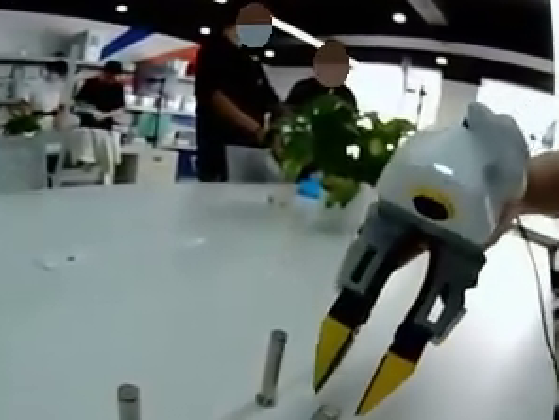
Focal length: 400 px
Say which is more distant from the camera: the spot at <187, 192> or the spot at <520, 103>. The spot at <520, 103>.
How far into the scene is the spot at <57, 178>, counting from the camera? 2.48 m.
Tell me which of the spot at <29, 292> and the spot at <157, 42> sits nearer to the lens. The spot at <29, 292>.
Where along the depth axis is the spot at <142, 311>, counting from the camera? 0.38 m.
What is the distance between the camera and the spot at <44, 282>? 0.41 m.
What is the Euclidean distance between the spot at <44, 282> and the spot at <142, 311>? 0.14 m.
